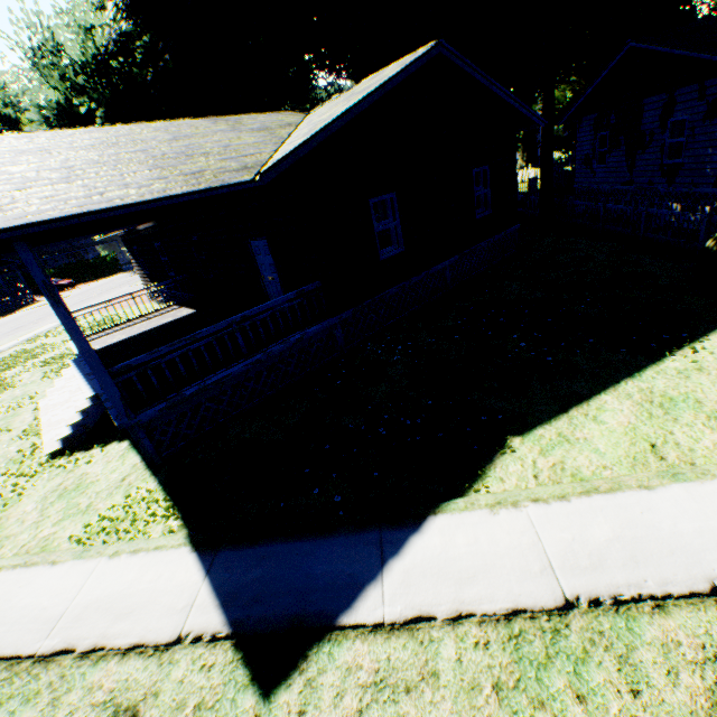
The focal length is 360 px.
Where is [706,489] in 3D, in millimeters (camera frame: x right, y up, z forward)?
(3934, -1476, 4055)

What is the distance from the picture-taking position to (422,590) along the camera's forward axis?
12.3 feet

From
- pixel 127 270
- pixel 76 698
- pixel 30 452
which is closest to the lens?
pixel 76 698

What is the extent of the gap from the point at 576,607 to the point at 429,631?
4.51 feet

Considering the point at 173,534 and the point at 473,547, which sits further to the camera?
the point at 173,534

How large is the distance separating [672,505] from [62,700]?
6681mm

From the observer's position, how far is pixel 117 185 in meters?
6.02

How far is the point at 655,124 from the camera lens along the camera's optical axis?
14867 millimetres

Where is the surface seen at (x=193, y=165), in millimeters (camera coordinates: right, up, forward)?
(-3279, 3835, 7113)

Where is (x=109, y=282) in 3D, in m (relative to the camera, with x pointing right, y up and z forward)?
(-29.42, 8.93, 42.31)

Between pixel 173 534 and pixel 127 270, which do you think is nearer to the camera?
pixel 173 534

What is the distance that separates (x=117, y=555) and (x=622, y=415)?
7.71 m

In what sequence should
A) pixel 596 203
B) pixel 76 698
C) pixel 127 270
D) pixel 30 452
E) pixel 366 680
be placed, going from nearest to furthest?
pixel 366 680 → pixel 76 698 → pixel 30 452 → pixel 596 203 → pixel 127 270

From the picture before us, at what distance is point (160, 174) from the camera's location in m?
6.59

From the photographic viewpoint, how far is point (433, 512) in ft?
14.9

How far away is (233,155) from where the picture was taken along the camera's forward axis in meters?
7.84

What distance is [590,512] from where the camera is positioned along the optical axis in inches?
162

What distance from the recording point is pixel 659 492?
414 cm

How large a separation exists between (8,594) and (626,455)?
28.2 ft

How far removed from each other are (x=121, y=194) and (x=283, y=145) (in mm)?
4159

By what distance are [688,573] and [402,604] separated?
8.90 feet

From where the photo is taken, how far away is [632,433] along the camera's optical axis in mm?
5129
